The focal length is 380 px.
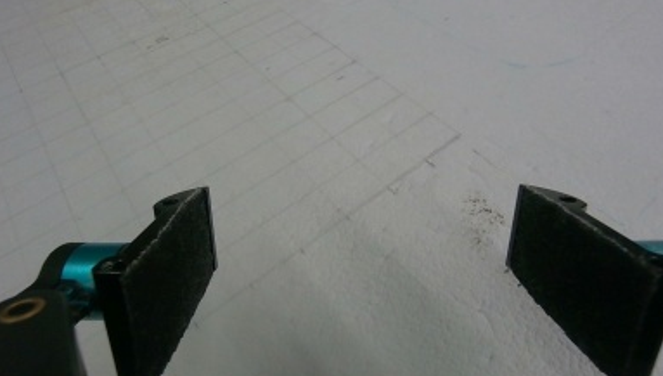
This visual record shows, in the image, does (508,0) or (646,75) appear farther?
(508,0)

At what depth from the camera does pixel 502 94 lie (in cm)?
19.7

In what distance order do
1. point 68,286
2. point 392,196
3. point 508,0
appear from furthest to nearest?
point 508,0, point 392,196, point 68,286

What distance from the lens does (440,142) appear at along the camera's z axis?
18.0cm

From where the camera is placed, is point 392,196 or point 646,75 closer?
point 392,196

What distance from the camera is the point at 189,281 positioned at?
0.087m

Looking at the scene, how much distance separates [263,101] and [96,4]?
18.7cm

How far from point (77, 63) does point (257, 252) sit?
0.191 m

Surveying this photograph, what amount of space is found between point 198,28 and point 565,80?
0.225 meters

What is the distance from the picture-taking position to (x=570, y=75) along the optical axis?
7.97 inches

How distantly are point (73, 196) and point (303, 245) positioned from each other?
11.4cm

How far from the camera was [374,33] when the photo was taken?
0.771 feet

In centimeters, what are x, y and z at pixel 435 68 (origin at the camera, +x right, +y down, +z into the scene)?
(5.8, -6.7, 21.2)

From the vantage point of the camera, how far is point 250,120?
197mm

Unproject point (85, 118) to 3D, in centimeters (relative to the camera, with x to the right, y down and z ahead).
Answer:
(-13.7, -3.9, 20.5)

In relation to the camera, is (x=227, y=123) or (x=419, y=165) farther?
(x=227, y=123)

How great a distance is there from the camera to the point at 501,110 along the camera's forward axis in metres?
0.191

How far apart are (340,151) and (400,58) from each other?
0.079 meters

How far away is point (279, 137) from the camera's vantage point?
18.8 cm

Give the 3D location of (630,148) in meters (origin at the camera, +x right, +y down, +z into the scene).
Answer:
(0.134, -0.018, 0.172)

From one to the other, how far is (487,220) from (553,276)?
0.068 meters

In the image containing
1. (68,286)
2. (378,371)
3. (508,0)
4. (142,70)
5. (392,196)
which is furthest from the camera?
(508,0)

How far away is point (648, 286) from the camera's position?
6.4cm
